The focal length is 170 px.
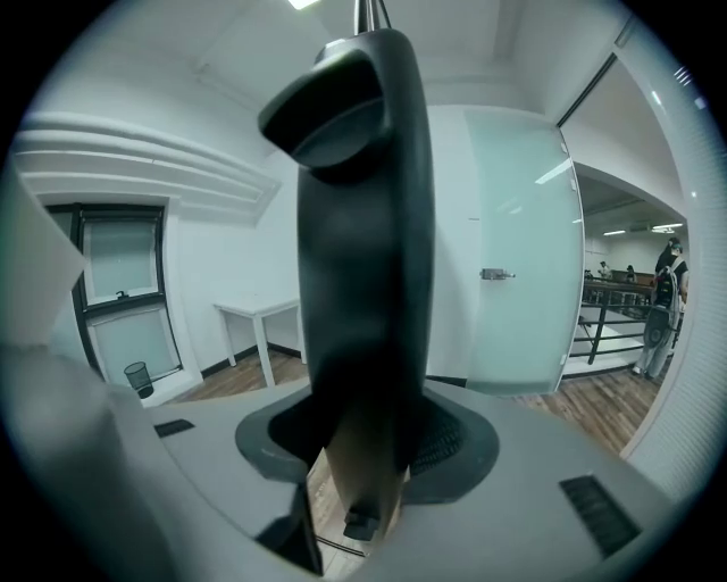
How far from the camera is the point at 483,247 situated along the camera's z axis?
1.09 metres

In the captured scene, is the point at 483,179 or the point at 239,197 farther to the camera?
the point at 239,197

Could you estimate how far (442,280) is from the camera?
123.5 cm

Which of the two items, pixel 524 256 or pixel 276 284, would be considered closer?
pixel 524 256

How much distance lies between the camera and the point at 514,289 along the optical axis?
103.7 cm

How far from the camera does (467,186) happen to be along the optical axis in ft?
3.46

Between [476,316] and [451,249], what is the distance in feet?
1.79

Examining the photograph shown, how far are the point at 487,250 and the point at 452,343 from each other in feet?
2.52

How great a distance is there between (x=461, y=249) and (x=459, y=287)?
279 millimetres

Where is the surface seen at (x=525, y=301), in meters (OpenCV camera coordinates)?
(1.202, 0.079, 1.010)

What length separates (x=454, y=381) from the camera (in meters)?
1.31

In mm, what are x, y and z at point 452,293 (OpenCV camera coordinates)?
(665, 20, 1220)

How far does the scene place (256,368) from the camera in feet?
5.35

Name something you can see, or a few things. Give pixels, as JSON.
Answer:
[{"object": "frosted glass door", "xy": [516, 251]}]

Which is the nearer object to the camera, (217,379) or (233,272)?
(217,379)

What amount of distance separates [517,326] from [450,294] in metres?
0.60

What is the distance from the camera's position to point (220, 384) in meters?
1.28

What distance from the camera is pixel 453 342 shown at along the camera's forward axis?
1.27 metres
